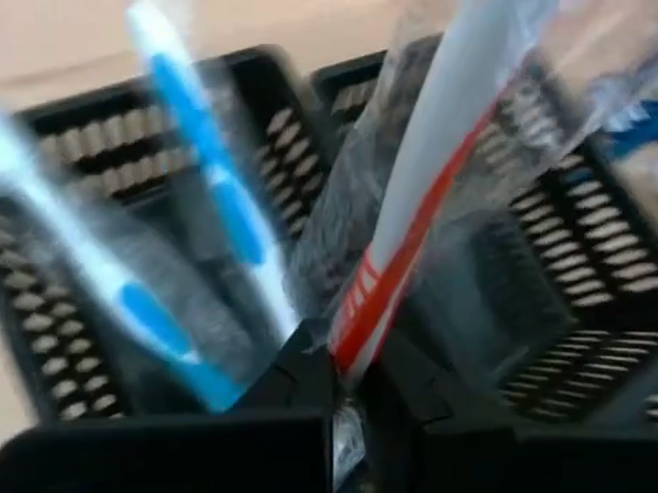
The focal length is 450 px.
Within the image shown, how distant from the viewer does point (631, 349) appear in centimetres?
18.4

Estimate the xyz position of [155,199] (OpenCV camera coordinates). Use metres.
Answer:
(-0.069, -0.019, 0.173)

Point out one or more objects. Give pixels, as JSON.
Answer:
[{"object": "clear packet", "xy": [450, 165]}]

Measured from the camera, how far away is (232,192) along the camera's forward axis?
145 millimetres

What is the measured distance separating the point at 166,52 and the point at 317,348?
0.104 meters

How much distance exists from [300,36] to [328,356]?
200 mm

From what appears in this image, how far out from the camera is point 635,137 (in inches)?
10.72

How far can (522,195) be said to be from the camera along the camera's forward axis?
0.224 meters

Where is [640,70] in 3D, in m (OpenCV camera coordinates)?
(0.208, -0.118, 0.309)

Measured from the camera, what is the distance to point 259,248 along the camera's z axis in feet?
0.474

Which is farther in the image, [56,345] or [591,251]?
[591,251]

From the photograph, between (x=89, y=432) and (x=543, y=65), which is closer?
(x=89, y=432)

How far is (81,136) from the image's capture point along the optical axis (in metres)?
0.137

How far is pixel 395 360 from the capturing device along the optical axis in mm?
78

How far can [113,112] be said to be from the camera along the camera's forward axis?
13.7 centimetres

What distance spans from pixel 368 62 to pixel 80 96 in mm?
103

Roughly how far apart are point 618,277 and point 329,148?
0.481ft

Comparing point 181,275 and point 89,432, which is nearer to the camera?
point 89,432
